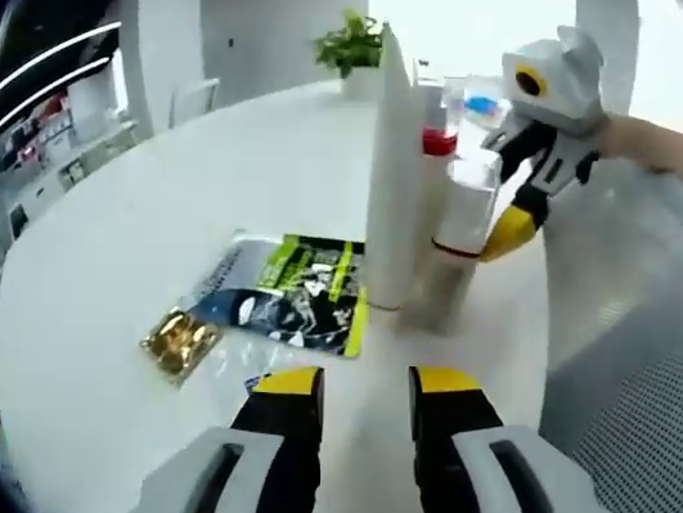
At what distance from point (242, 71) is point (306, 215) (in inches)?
118.82

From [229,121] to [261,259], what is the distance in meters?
0.72

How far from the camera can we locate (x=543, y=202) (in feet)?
0.48

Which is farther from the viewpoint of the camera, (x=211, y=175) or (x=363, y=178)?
(x=211, y=175)

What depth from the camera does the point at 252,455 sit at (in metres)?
0.05

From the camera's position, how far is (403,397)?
0.507 ft

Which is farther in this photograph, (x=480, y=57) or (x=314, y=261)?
(x=480, y=57)

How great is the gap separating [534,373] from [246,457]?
0.650 ft

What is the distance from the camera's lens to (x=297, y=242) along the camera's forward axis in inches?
10.70

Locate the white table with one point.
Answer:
(111, 320)

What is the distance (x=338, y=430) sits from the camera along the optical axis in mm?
141

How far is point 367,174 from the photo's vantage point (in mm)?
387

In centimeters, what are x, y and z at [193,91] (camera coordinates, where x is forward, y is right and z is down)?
(90.9, -66.6, -71.6)

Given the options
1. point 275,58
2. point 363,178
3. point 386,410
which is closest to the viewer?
point 386,410

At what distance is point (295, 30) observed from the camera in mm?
1901

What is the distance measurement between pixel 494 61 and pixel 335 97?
1598mm

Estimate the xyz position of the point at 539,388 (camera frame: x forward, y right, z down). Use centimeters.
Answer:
(14.1, 14.2, 9.8)

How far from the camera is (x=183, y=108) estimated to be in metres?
0.89
